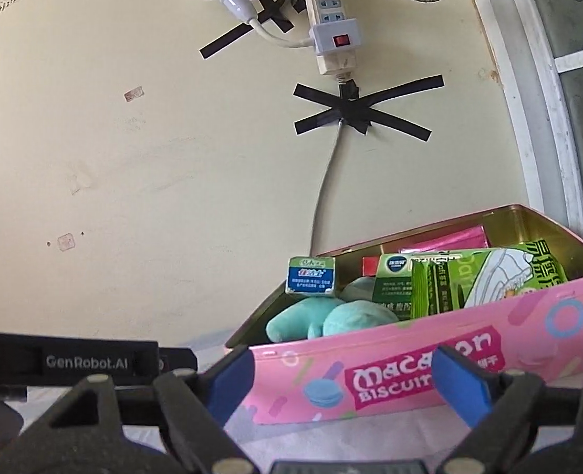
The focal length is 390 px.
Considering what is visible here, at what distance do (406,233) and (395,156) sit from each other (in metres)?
0.119

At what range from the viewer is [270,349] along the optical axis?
0.269m

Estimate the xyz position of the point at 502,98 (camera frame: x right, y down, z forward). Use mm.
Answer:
(328, -230, 530)

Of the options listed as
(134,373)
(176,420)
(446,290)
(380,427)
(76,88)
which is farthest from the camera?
(76,88)

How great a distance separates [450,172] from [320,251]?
0.761 ft

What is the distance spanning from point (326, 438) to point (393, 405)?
0.173ft

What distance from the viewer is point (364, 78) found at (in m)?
0.531

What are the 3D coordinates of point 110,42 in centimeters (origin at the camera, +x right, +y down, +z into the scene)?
(-29.8, -30.8, 51.9)

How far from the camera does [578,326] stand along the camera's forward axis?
0.641 ft

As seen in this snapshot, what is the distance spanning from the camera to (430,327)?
22.7 centimetres

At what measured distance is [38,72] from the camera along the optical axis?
0.523 metres

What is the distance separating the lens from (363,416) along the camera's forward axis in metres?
0.258

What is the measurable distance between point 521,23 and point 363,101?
28.8 centimetres

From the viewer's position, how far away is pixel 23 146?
545 mm

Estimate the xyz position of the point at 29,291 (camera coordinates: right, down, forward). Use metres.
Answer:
(-0.481, 0.087, 0.588)

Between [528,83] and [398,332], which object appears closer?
[398,332]

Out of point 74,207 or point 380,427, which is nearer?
point 380,427

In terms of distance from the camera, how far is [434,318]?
0.225m

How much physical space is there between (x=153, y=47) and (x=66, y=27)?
0.184 metres

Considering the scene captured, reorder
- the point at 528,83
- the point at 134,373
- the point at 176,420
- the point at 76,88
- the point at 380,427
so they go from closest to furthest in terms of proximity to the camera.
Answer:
the point at 176,420
the point at 134,373
the point at 380,427
the point at 528,83
the point at 76,88

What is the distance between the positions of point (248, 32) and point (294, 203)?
0.268m

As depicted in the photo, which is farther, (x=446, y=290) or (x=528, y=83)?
(x=528, y=83)

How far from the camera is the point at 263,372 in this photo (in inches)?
10.85
